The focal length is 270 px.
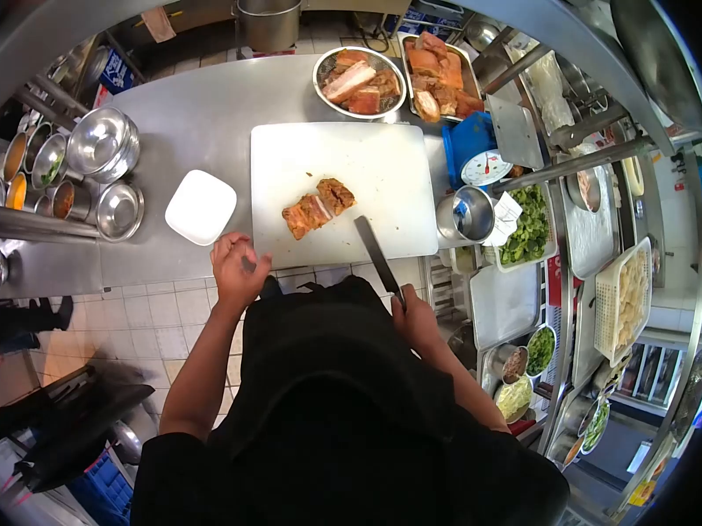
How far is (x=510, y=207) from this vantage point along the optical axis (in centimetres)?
63.8

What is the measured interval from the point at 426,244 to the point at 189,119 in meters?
0.69

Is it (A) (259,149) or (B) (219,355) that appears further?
(A) (259,149)

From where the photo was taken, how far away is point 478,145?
56.9 cm

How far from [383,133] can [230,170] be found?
39.1 cm

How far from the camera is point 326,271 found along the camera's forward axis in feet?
4.81

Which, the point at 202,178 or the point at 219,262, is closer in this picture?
the point at 219,262

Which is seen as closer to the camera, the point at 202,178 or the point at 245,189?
the point at 202,178

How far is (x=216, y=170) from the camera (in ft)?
1.85

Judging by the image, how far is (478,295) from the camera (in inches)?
39.12

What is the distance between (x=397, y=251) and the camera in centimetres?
63.8

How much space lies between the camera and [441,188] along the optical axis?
26.98 inches

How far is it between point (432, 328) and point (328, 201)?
333mm

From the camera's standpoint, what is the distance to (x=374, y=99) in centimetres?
55.4

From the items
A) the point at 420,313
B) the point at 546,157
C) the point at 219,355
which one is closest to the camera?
the point at 219,355

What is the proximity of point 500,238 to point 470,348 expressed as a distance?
3.166 ft

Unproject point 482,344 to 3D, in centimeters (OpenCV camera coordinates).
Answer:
(54.9, 33.9, 99.0)

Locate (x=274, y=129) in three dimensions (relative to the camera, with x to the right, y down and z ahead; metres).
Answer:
(-0.179, -0.321, 0.576)

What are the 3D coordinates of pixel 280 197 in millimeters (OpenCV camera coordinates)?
(-159, -148, 587)

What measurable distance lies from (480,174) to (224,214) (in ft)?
2.16

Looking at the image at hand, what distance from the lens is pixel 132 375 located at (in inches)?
49.91

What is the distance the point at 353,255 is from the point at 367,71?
44.7cm

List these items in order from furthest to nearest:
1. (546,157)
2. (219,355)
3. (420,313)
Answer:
(546,157) → (420,313) → (219,355)
